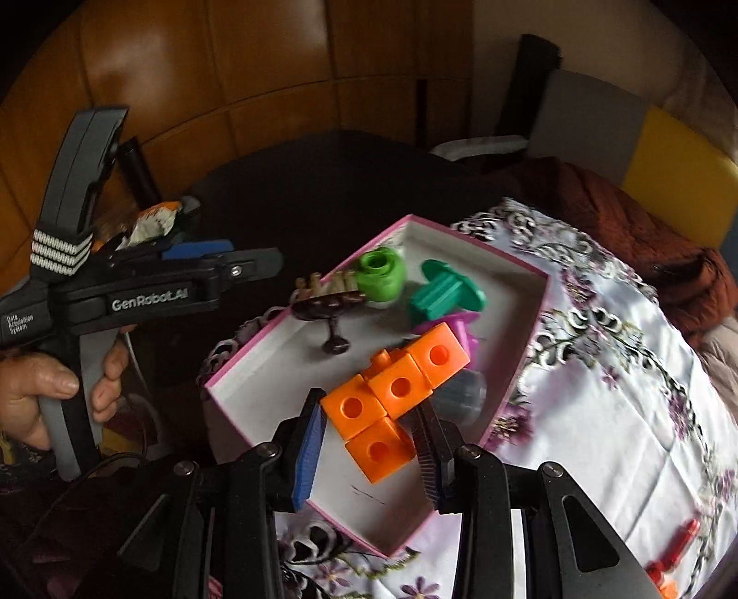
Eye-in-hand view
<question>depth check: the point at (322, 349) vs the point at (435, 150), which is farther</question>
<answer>Looks like the point at (435, 150).</answer>
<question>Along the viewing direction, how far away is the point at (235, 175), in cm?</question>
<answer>Approximately 56.8 cm.</answer>
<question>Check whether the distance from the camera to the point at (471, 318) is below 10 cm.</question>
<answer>no</answer>
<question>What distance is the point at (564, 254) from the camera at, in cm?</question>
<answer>Close to 32.0 cm.</answer>
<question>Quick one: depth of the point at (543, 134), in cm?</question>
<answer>About 67.6 cm.</answer>
